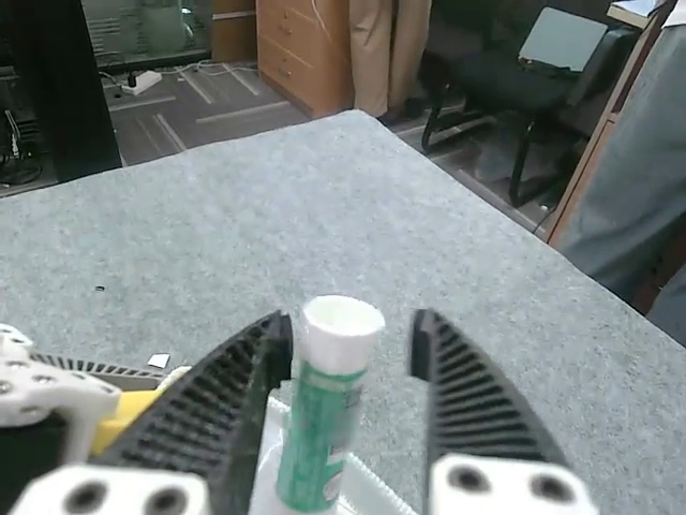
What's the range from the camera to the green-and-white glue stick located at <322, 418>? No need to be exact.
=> About 0.13 metres.
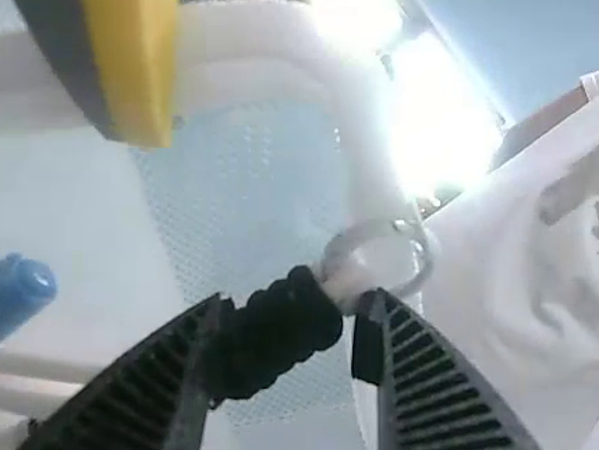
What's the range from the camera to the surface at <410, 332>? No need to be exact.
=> About 0.11 metres.
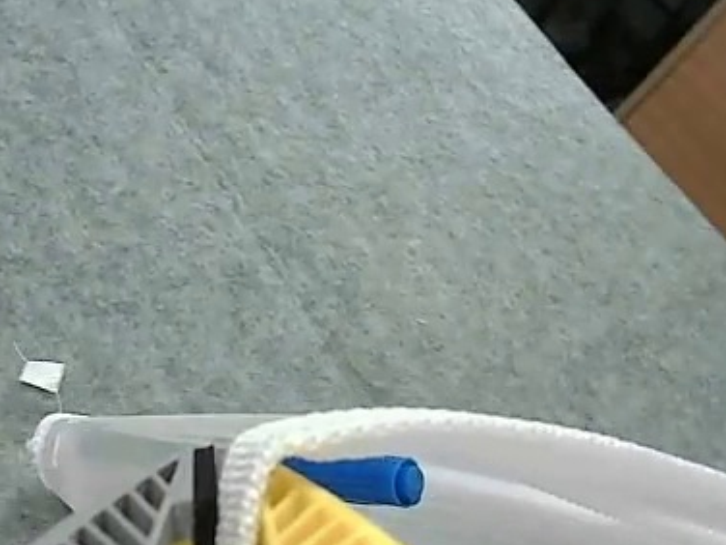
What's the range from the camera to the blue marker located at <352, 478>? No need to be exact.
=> About 0.14 metres.
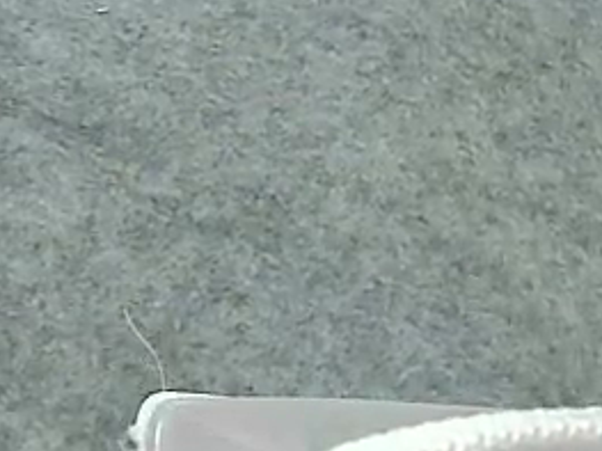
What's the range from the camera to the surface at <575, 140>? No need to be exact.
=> About 0.39 metres.
